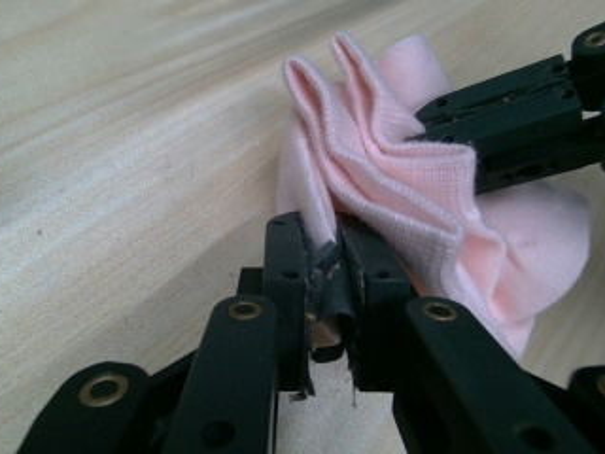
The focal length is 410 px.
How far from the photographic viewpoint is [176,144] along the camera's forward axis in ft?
0.380

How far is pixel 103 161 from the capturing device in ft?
0.347

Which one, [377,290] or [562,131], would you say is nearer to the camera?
[377,290]

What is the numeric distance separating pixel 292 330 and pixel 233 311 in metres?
0.010

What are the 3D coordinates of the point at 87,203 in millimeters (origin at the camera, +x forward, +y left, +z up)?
(101, 54, 6)

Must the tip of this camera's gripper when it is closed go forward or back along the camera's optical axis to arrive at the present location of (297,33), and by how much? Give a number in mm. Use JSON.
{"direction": "forward", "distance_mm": 36}

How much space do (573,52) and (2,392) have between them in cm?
14.8

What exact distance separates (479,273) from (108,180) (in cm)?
9.5

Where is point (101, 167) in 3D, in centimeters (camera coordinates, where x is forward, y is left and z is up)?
(10.5, 5.3, 1.6)

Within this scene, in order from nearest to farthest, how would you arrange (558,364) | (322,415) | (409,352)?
1. (409,352)
2. (322,415)
3. (558,364)

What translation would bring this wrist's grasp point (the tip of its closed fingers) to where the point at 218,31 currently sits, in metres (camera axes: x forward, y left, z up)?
(0.022, 0.032, 0.073)

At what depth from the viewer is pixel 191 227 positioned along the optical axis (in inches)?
4.28

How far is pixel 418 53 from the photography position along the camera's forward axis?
0.123m

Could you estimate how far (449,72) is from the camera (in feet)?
0.577

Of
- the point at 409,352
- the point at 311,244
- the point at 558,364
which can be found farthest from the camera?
the point at 558,364

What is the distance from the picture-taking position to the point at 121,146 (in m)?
0.109

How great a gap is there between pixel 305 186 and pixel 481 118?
0.046 m

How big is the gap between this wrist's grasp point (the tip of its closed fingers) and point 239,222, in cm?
2.3

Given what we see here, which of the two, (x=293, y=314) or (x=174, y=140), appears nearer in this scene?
(x=293, y=314)

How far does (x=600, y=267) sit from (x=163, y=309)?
165 millimetres

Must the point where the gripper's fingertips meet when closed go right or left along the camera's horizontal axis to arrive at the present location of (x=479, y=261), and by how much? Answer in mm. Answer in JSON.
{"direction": "right", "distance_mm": 38}

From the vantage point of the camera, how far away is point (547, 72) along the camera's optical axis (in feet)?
0.326

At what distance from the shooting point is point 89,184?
10.2 cm

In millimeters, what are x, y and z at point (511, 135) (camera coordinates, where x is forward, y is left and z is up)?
(95, -47, 21)

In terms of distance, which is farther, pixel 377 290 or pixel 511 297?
pixel 511 297

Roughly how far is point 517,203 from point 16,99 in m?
0.138

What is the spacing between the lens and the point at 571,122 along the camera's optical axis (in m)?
0.092
